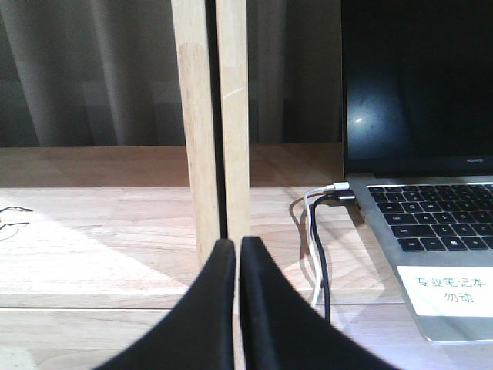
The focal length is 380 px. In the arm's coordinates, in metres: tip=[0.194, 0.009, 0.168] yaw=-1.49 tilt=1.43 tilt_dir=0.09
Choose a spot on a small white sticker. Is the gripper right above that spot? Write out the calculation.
Small white sticker: at (439, 290)
Spot straight below the gripper: below the picture
Offset right in the picture ≈ 0.154 m
Offset up in the picture ≈ 0.126 m
Picture right, in the arm's axes = (cos(yaw), sin(yaw)) = (cos(-1.49), sin(-1.49)) = (0.081, -0.997)
Picture up, in the arm's axes = (-sin(yaw), cos(yaw)) = (0.997, 0.081)
Move = offset right × picture right + offset up × picture up = 0.154 × (0.081, -0.997) + 0.126 × (0.997, 0.081) = (0.138, -0.143) m
New position = tip + move = (0.194, 0.009) + (0.138, -0.143) = (0.332, -0.134) m
Distance to move = √(0.138² + (-0.143)²) = 0.199 m
Lined up (within 0.02 m)? 0.199 ≥ 0.02, so no
